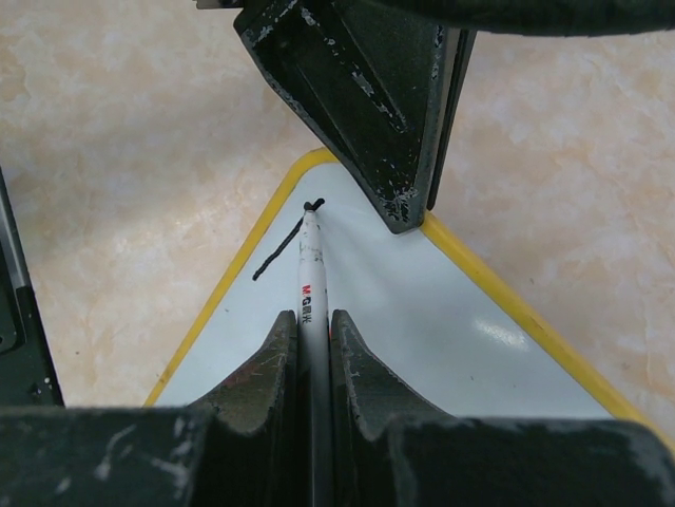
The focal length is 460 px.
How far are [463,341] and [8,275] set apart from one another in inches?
15.32

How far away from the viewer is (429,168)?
5.72 inches

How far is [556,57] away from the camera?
434mm

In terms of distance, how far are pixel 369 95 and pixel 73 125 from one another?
0.376 meters

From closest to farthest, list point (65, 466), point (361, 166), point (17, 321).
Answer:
1. point (65, 466)
2. point (361, 166)
3. point (17, 321)

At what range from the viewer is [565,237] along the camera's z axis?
397 millimetres

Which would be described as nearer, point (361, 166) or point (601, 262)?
point (361, 166)

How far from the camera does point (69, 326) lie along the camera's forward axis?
1.233ft

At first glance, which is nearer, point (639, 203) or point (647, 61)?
point (639, 203)

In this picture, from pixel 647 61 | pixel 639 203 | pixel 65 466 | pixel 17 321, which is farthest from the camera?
pixel 647 61

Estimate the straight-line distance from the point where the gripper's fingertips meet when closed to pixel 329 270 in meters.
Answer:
0.046

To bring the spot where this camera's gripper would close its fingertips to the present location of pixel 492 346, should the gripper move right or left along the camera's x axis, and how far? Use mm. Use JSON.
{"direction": "right", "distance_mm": 62}

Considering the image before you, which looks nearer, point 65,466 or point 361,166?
point 65,466

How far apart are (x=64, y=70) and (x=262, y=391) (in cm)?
46.3

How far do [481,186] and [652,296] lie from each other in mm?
171

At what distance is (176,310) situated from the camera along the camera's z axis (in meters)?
0.380

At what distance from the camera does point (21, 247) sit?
15.32 inches

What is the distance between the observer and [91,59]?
426 millimetres

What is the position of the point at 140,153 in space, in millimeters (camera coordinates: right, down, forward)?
(-177, -90, 408)

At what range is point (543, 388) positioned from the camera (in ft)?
0.534

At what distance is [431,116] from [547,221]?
12.11 inches

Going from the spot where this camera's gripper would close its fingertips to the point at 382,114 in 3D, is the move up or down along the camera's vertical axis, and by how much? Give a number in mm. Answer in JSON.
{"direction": "up", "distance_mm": 65}

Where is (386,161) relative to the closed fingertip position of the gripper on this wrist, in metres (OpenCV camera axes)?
(0.022, -0.052, 0.003)

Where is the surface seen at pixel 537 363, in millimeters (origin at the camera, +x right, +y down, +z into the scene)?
(70, 39, 161)

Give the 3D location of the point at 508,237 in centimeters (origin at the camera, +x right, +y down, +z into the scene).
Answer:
(14.9, -1.4, 39.7)

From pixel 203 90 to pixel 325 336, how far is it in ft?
1.204

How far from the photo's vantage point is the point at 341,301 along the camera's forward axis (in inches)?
7.66
